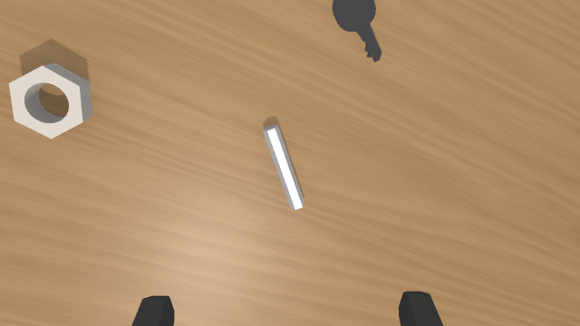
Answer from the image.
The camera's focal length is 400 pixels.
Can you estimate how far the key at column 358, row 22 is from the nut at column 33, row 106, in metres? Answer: 0.180 metres
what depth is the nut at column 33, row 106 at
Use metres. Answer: 0.207 metres
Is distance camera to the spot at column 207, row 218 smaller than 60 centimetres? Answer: Yes
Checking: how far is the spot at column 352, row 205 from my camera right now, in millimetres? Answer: 267 millimetres
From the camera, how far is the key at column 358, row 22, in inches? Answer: 8.9 inches
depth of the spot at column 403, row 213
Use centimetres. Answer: 27.5 centimetres
